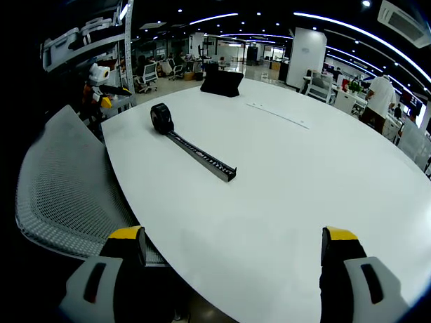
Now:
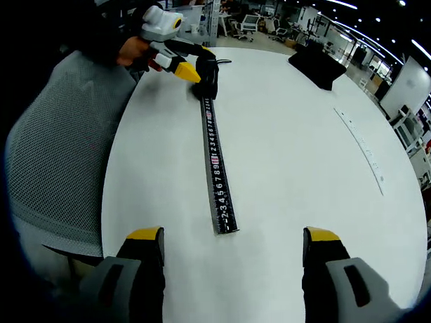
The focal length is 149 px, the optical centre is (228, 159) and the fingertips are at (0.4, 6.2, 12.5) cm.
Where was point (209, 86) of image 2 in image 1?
[167, 122]
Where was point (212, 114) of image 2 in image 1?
[181, 138]
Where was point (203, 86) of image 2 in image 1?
[165, 125]
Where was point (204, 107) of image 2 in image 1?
[172, 137]
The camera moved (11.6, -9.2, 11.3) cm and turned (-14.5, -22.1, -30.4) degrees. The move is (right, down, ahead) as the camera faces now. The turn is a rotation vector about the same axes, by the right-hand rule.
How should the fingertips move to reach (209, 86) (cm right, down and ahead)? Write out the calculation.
Same point in image 1: (167, 122)
Lens distortion: small
Without the rotation = (167, 122) rotated by (14.5, 22.1, 30.4) degrees = (260, 70)
Parallax in x = 260 − 209 = 51 px
Pixels from centre = 260 − 228 = 32 px
Depth = (focal length × move right − pixels from centre × move ahead) / parallax = (149 × 11.6 − 32 × 11.3) / 51 = (1728.4 − 361.6) / 51 = 1366.8 / 51 = 26.8 cm
Right of the camera ≈ -3.9 cm
Down from the camera ≈ -14.6 cm
Offset = (right, down, depth) − fingertips = (-3.9, -14.6, 26.8) − (0.4, 6.2, 12.5) = (-4.3, -20.8, 14.3) cm
Between the fingers? no
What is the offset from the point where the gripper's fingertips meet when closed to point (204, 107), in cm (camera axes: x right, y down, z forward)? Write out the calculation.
Same point in image 1: (172, 137)
Lens distortion: small
Without the rotation = (172, 137) rotated by (14.5, 22.1, 30.4) degrees = (257, 88)
Parallax in x = 257 − 204 = 53 px
Pixels from centre = 257 − 228 = 29 px
Depth = (focal length × move right − pixels from centre × move ahead) / parallax = (149 × 11.6 − 29 × 11.3) / 53 = (1728.4 − 327.7) / 53 = 1400.7 / 53 = 26.4 cm
Right of the camera ≈ -4.5 cm
Down from the camera ≈ -9.7 cm
Offset = (right, down, depth) − fingertips = (-4.5, -9.7, 26.4) − (0.4, 6.2, 12.5) = (-4.9, -15.9, 13.9) cm
Between the fingers? no
